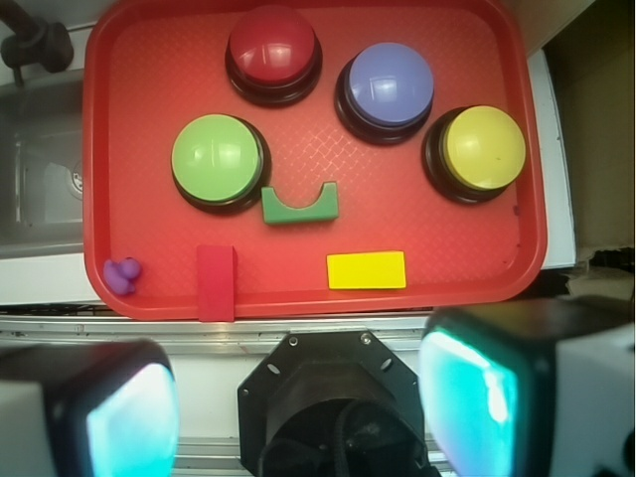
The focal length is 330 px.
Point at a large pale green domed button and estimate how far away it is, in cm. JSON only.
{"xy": [217, 160], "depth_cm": 25.4}
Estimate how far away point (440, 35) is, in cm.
29.5
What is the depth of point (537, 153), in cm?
27.7
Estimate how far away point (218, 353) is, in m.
0.278
